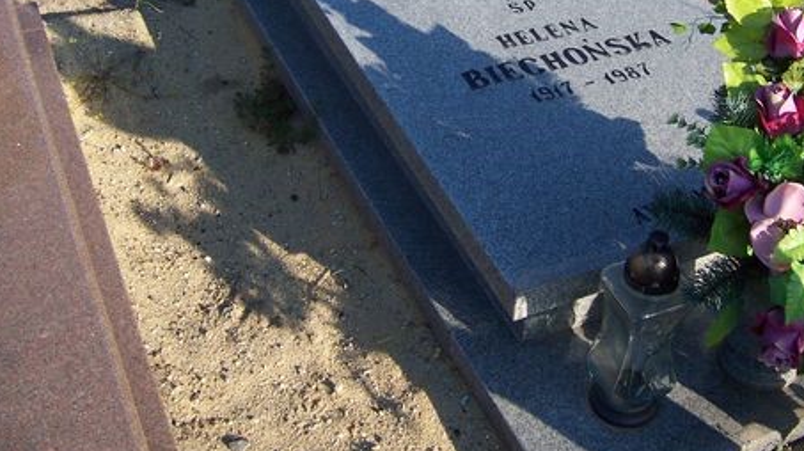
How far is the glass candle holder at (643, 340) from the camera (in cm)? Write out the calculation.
Opposite edges: (654, 230), (623, 427)
Real span ≈ 29.7 cm
Span in the image = √((654 - 623)² + (427 - 230)²) = 199 px
Focal length ≈ 1080 px
Distance from the camera = focal length × real span / span in the image = 1080 × 29.7 / 199 = 161.2 cm
